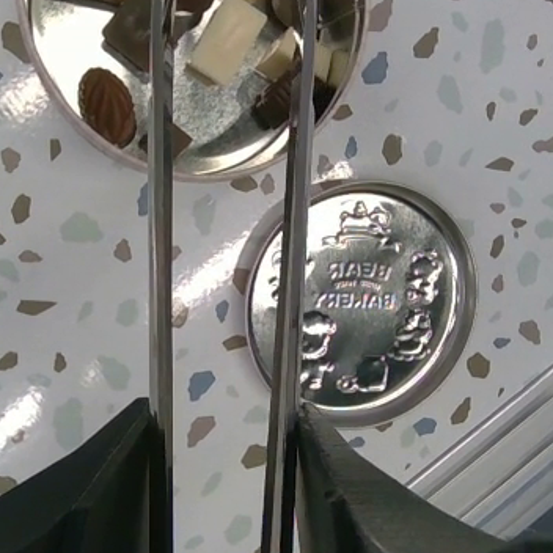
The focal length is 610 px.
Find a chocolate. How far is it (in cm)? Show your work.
Pixel: (102, 95)
Endpoints: (82, 80), (134, 132)
Apparent span = sqrt((134 - 82)^2 + (132 - 80)^2) = 74 px
Actual span ≈ 3.0 cm
Distance from the camera = focal length * actual span / apparent span = 610 * 3.0 / 74 = 24.7 cm
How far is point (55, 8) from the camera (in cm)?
26.0
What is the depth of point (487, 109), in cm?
34.1
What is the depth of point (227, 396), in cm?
33.7
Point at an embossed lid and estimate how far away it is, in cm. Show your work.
Pixel: (390, 286)
Endpoints: (384, 420), (395, 186)
Apparent span = sqrt((395 - 384)^2 + (420 - 186)^2) = 234 px
Actual span ≈ 13.6 cm
Distance from the camera = focal length * actual span / apparent span = 610 * 13.6 / 234 = 35.5 cm
